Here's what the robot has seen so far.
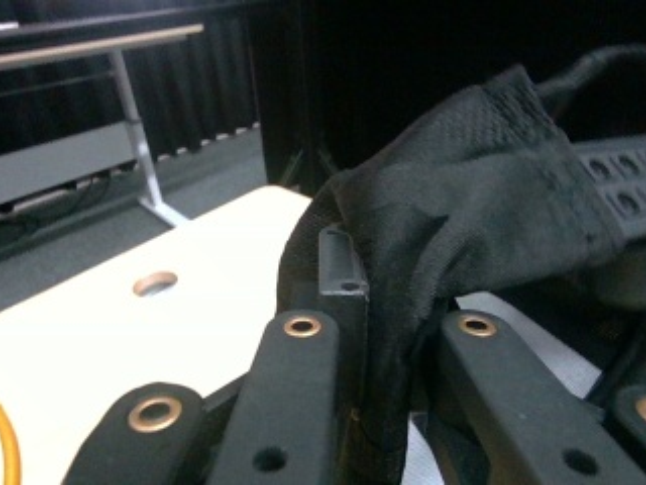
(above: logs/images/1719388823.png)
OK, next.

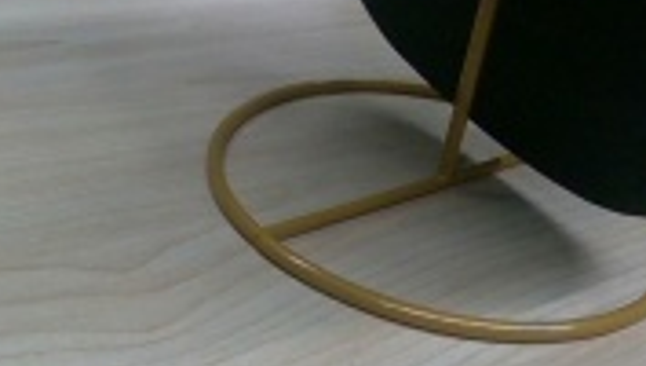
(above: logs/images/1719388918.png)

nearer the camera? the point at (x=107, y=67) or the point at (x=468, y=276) the point at (x=468, y=276)
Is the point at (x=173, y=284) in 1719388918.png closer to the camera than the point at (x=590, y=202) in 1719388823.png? no
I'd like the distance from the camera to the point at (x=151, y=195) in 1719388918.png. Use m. 0.24 metres
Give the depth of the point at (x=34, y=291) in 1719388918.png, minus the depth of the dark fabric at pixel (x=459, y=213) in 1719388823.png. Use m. 0.11 metres
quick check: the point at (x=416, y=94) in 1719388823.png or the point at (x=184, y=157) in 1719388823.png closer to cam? the point at (x=416, y=94) in 1719388823.png
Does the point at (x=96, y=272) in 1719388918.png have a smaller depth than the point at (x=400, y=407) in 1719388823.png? no
